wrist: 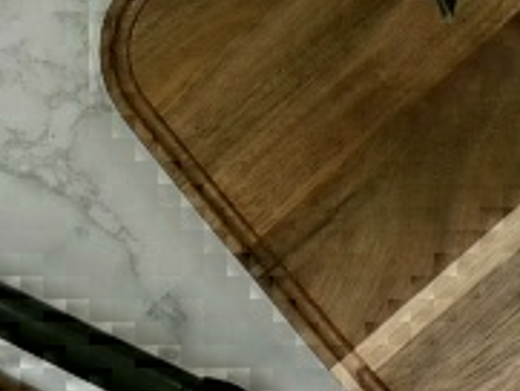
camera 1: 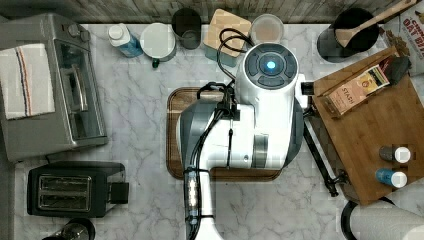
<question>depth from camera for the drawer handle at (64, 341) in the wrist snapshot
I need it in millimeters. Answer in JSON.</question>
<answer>{"estimate_mm": 395}</answer>
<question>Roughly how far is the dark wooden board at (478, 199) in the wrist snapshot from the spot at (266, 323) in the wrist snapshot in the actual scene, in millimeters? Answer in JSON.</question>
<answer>{"estimate_mm": 125}</answer>
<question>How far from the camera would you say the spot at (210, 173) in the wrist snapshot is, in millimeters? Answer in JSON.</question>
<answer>{"estimate_mm": 458}</answer>
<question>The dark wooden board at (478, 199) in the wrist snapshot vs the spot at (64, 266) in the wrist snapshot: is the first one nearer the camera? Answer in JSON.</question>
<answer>{"estimate": true}</answer>
